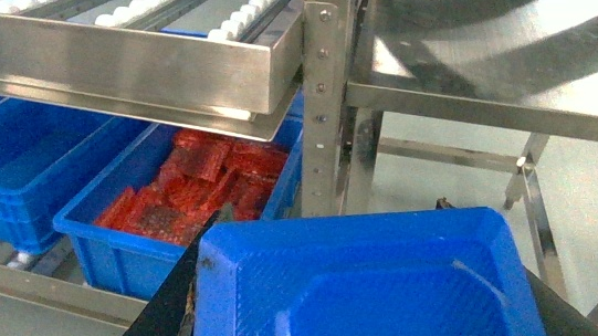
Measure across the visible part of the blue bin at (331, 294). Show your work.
Actual size ≈ 4.7 cm
Opposite edges: (197, 294), (531, 294)
Size in pixels = 531 - 197 = 334 px
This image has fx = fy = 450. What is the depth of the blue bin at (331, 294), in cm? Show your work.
Depth = focal length * actual size / size in pixels = 450 * 4.7 / 334 = 6.3 cm
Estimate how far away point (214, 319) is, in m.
0.061
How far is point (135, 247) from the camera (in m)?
0.708
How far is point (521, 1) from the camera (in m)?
0.845
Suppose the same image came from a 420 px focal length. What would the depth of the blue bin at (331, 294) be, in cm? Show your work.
Depth = focal length * actual size / size in pixels = 420 * 4.7 / 334 = 5.9 cm
